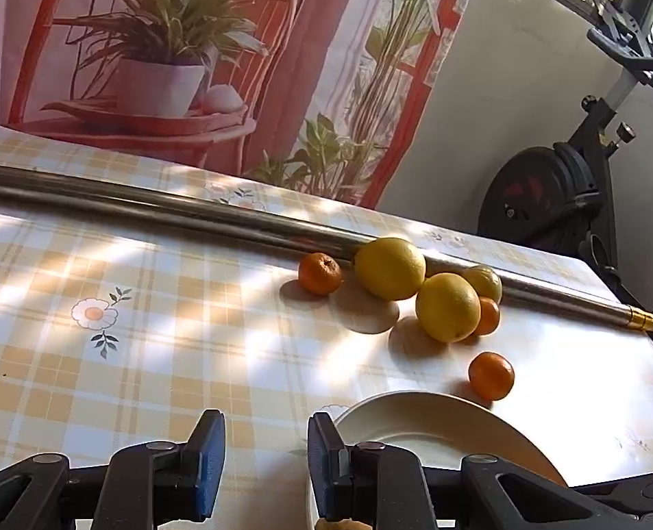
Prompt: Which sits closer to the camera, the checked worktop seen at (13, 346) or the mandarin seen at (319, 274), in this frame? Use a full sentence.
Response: Looking at the checked worktop seen at (13, 346) and the mandarin seen at (319, 274), the camera sits closer to the checked worktop.

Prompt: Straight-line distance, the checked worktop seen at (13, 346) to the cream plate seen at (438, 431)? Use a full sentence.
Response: Taking depth into account, the checked worktop seen at (13, 346) and the cream plate seen at (438, 431) are 0.273 m apart.

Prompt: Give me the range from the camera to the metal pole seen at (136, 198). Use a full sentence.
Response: Along the camera's viewing axis, the metal pole seen at (136, 198) is 0.400 m out.

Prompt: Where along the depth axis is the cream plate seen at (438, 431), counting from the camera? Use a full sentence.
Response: Looking through the camera, the cream plate seen at (438, 431) is about 0.320 m away.

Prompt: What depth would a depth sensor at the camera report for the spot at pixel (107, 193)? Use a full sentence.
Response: The spot at pixel (107, 193) lies at roughly 0.392 m from the camera.

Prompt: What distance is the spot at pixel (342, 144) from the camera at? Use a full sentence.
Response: From the viewpoint of this photo, the spot at pixel (342, 144) is 1.040 m away.

